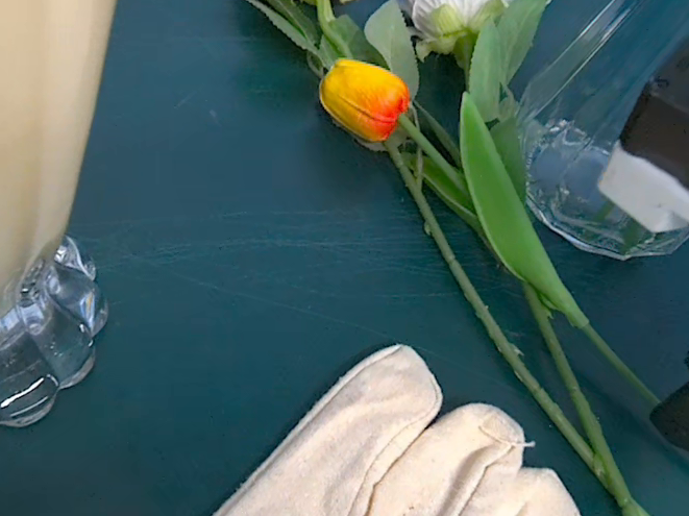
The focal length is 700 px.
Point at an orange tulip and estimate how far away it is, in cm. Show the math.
Location: (365, 95)
Edge pixels: (326, 74), (398, 120)
Span in pixels = √((398 - 326)² + (120 - 74)²) = 85 px
Actual span ≈ 4.1 cm
Depth = focal length · actual span / span in pixels = 700 · 4.1 / 85 = 33.8 cm
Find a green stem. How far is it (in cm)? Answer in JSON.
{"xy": [545, 325], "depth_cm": 31.5}
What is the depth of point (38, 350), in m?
0.23
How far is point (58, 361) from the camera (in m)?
0.24
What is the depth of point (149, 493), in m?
0.24
